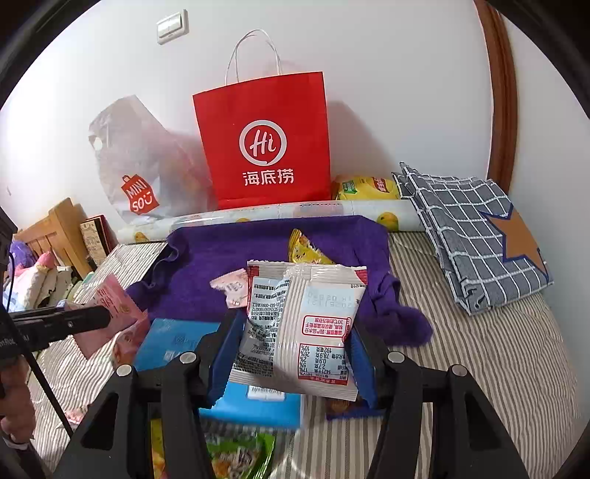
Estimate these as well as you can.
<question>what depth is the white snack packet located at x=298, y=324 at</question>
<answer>10.4 centimetres</answer>
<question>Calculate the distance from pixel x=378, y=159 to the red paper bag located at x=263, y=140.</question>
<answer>27.1 centimetres</answer>
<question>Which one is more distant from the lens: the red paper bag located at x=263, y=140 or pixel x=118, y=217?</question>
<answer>pixel x=118, y=217</answer>
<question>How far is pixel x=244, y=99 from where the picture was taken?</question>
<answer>30.4 centimetres</answer>
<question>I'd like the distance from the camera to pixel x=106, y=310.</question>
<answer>13.7 centimetres</answer>
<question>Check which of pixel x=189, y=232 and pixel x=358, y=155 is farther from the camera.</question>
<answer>pixel x=358, y=155</answer>
